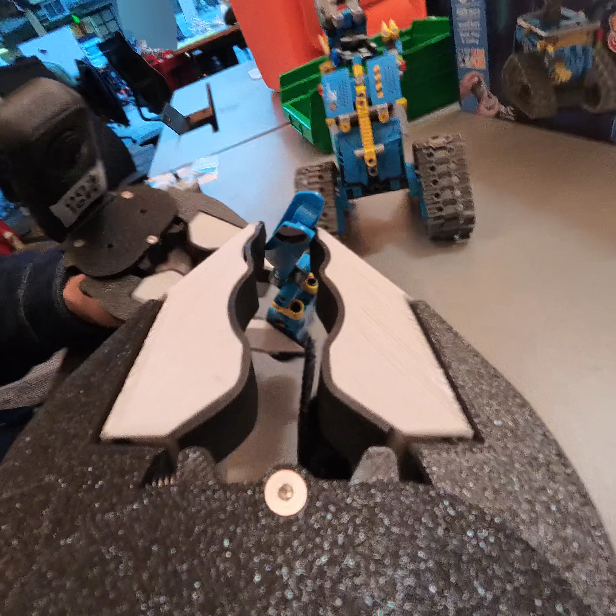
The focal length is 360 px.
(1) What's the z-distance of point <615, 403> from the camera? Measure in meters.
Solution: 0.211
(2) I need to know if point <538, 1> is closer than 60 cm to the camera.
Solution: Yep.
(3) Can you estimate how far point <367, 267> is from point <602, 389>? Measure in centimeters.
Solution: 19.2
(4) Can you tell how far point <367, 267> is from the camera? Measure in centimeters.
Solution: 10.8
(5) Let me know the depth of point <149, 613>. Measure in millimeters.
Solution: 45
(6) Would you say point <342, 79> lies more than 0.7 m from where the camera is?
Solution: Nope.
